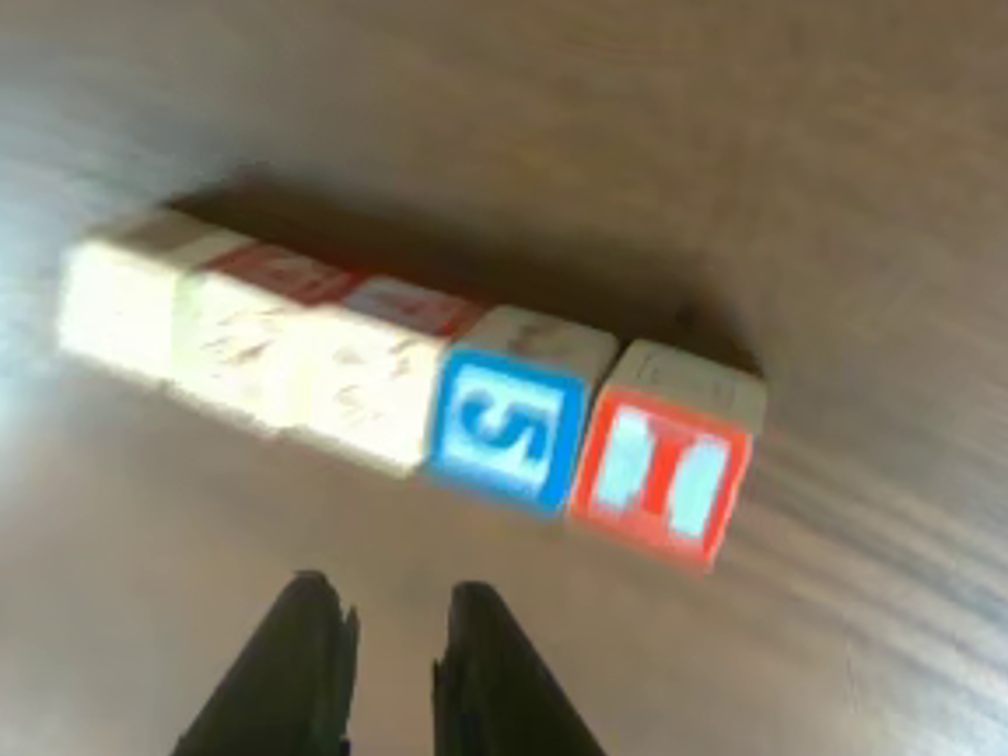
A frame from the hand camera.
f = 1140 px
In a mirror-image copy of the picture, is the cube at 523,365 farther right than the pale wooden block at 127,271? No
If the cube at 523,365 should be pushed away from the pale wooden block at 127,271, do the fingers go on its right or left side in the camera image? Left
